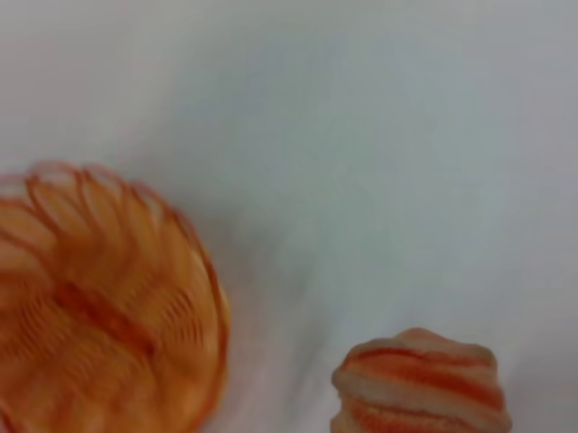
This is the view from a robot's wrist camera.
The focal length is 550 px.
[request] Would you say the surface at (502, 29) or the surface at (551, 321) is farther from the camera? Answer in a sentence.
[reply] The surface at (502, 29) is deeper.
[request] i need the depth for the surface at (135, 124)
Answer in a sentence.
[reply] It's roughly 36.9 cm from the lens.
[request] Find the distance between the surface at (135, 124) and the surface at (332, 23). Tell me briefly.
[reply] About 14.7 cm.
[request] checking depth order, the surface at (528, 267) or the surface at (332, 23) nearer the camera? Answer in a sentence.
[reply] The nearer one is the surface at (528, 267).
[request] the depth at the surface at (490, 229)? Tell me briefly.
[reply] Close to 29.0 cm.
